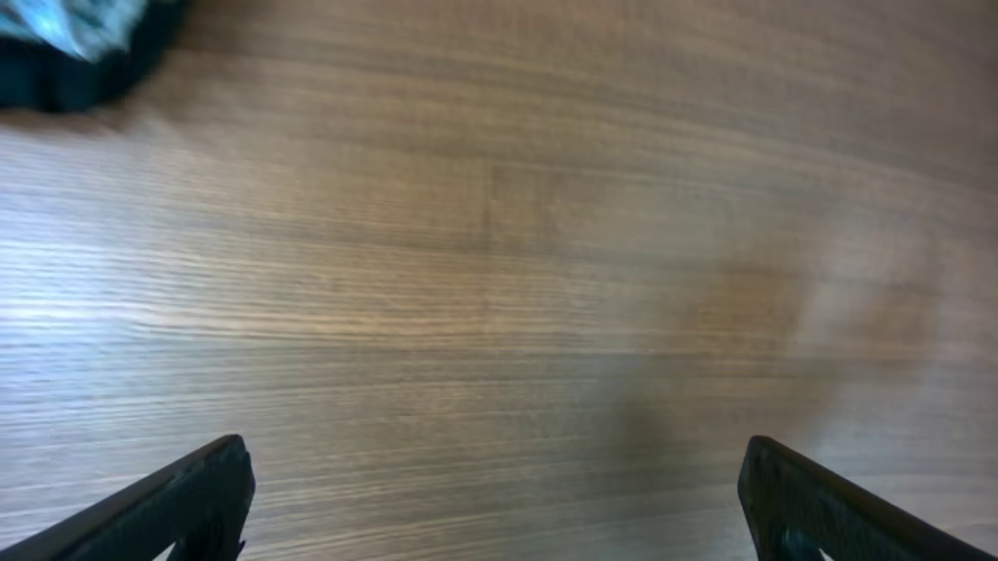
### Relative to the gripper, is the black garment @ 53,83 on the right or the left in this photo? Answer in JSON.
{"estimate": "left"}

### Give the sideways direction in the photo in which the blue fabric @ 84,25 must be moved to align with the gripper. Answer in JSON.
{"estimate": "right"}

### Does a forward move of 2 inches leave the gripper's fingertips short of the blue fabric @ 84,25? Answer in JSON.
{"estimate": true}

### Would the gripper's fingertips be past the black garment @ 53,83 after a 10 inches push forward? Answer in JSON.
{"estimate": true}

